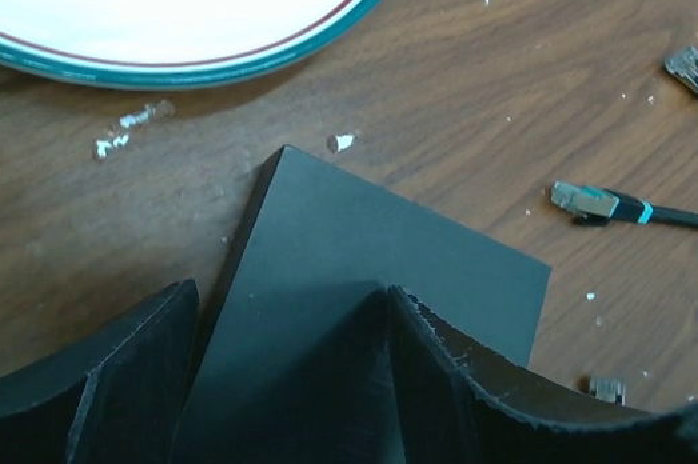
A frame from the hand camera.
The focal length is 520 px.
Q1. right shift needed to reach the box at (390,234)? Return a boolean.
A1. True

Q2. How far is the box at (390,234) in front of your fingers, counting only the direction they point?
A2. Roughly 0.019 meters.

